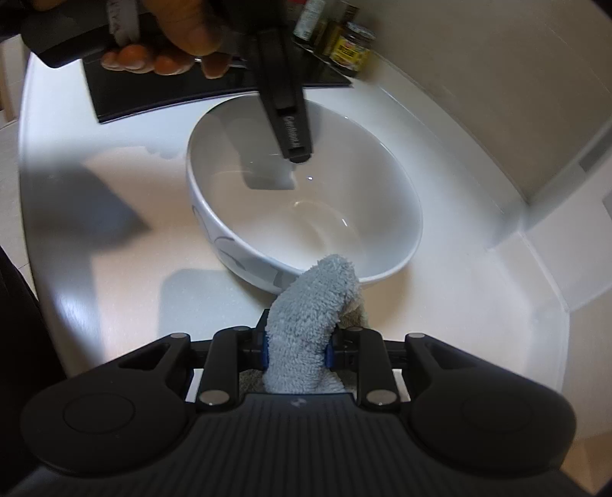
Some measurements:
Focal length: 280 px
For this image, determine the depth of the folded pale blue-grey cloth at pixel x=310, y=313. It's roughly 10.4 cm from the lens.
For this image, determine the depth of the spot at x=334, y=177. It's roughly 23.6 cm from the lens.
For this image, determine the depth of the spot at x=440, y=109. It's roughly 49.5 cm from the lens.
For this image, determine the depth of the bowl at pixel x=306, y=202. It's roughly 24.0 cm from the lens.
For this image, determine the depth of the spot at x=370, y=144. It's roughly 21.5 cm from the lens.
For this image, determine the depth of the spot at x=458, y=215. It's roughly 38.5 cm from the lens.
I'm trying to tell which is farther from the camera, the spot at x=223, y=233 or the spot at x=267, y=337. The spot at x=223, y=233 is further.
